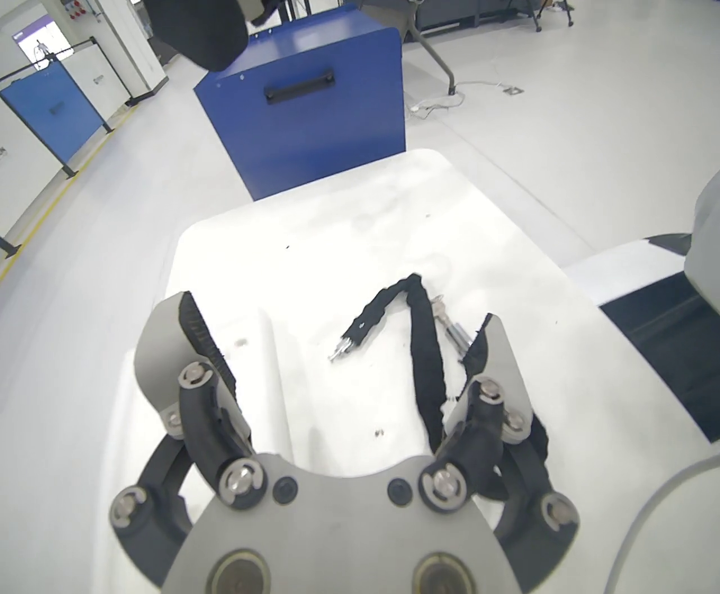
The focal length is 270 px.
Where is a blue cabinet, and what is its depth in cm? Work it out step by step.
Position in the image: (310, 111)
Endpoints: (215, 130), (402, 68)
Size in the image = sqrt((402 - 215)**2 + (130 - 68)**2) = 197 px
Actual size ~ 40.3 cm
Distance from the camera = focal length * actual size / size in the image = 270 * 40.3 / 197 = 55.2 cm
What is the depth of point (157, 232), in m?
1.816
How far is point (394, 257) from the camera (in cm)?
41.7
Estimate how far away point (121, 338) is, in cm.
130.7
